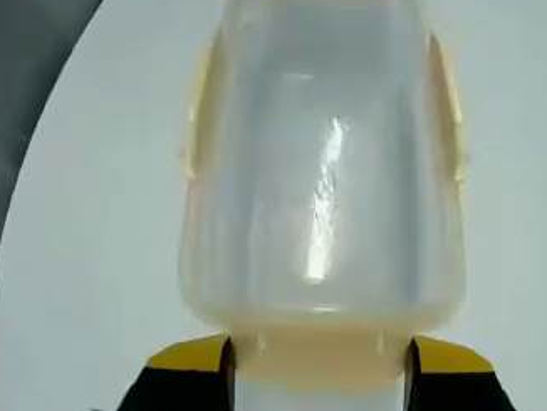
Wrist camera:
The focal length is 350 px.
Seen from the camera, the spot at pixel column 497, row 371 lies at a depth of 169 millimeters.
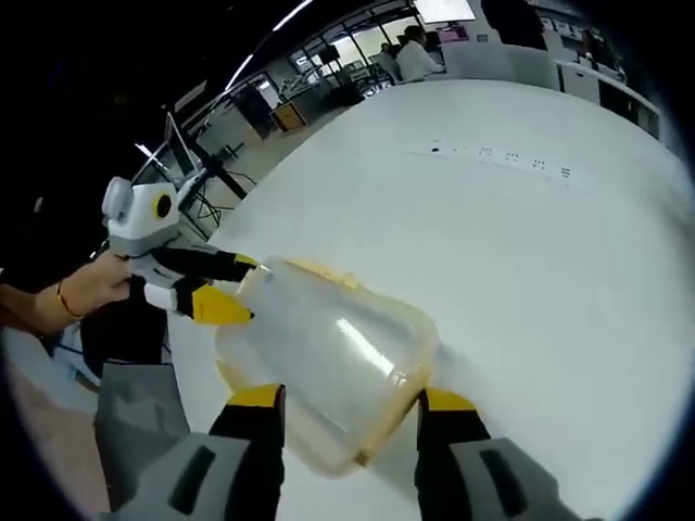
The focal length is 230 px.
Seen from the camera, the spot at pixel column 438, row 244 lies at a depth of 216 millimeters.
